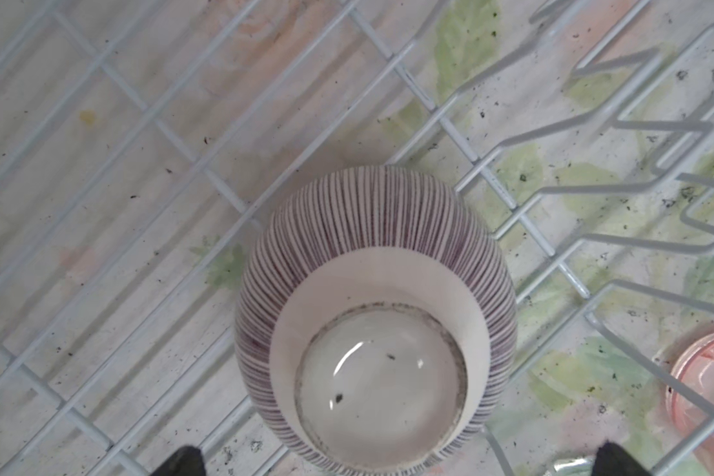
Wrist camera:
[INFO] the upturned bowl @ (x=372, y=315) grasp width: 94 mm
